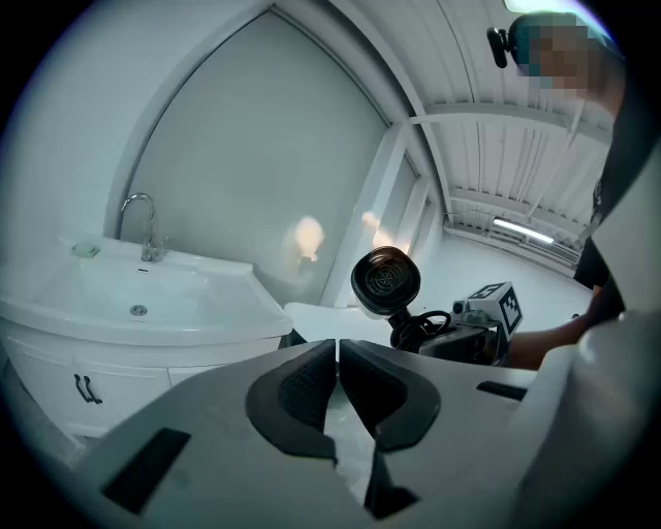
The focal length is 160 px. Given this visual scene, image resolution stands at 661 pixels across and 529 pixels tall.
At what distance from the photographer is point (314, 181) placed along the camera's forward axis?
103.1 cm

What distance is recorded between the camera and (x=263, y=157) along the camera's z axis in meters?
0.751

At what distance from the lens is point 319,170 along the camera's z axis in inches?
40.42

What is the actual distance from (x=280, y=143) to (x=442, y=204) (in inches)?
128.30

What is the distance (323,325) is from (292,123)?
1332 millimetres

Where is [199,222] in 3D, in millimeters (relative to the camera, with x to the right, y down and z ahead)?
(-684, -211, 651)

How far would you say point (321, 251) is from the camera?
51.63 inches

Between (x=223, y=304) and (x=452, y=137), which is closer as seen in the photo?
(x=223, y=304)

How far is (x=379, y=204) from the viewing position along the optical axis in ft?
4.457

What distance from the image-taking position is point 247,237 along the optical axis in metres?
0.857

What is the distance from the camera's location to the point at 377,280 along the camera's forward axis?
0.147 meters

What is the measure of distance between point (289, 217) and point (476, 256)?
4330 mm

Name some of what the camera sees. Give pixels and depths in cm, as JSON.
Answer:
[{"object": "white sink counter", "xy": [207, 294], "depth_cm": 52.2}]

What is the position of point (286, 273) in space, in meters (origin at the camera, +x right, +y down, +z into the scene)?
(-0.340, 0.074, 1.139)

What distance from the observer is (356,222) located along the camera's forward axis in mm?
1388

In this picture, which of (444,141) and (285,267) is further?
(444,141)

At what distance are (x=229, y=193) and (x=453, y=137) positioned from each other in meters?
2.459

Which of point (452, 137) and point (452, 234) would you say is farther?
point (452, 234)
